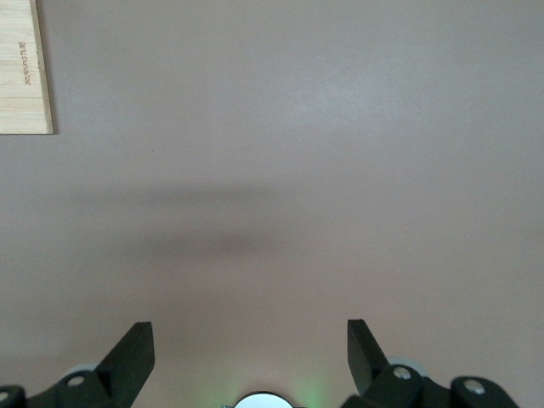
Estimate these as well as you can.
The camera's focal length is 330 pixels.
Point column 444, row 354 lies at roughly 66.3 cm from the camera.
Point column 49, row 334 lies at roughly 69.1 cm from the camera.
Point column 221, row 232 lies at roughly 63.3 cm from the camera.
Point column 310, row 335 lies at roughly 66.7 cm from the camera.
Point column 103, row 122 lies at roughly 60.2 cm from the camera.
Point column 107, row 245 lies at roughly 64.8 cm from the camera.
